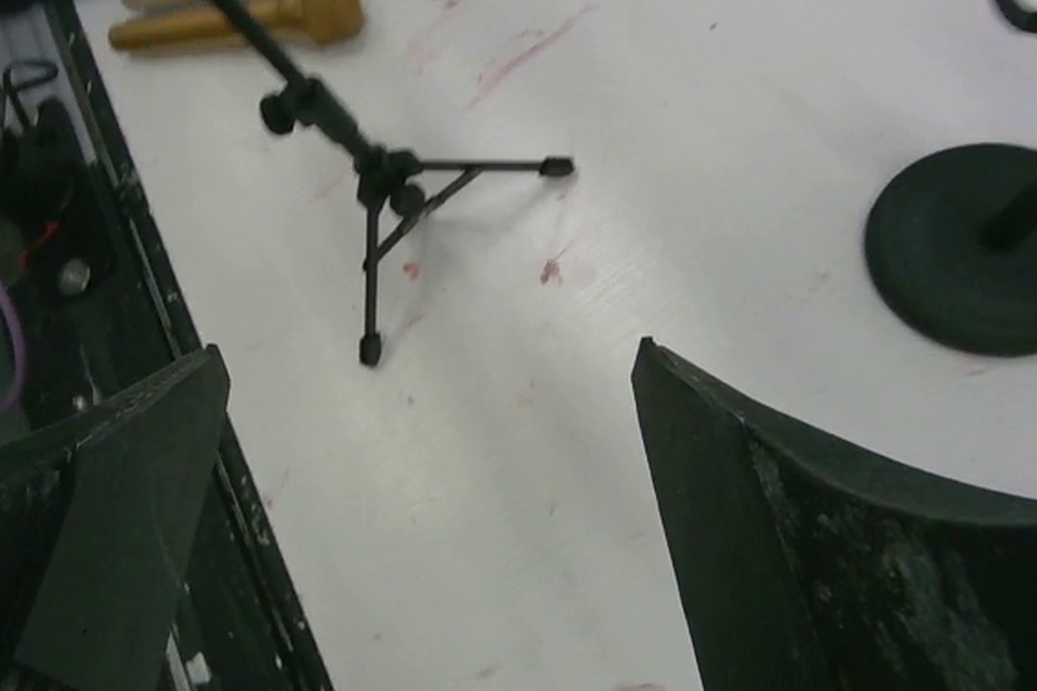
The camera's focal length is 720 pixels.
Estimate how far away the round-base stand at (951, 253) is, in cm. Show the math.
Real span ≈ 10.7 cm
Edges: (951, 150), (951, 347)
Apparent span = 347 - 150 = 197 px
Depth = focal length · real span / apparent span = 720 · 10.7 / 197 = 39.1 cm
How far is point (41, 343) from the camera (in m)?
0.552
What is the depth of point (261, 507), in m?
0.459
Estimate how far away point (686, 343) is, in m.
0.408
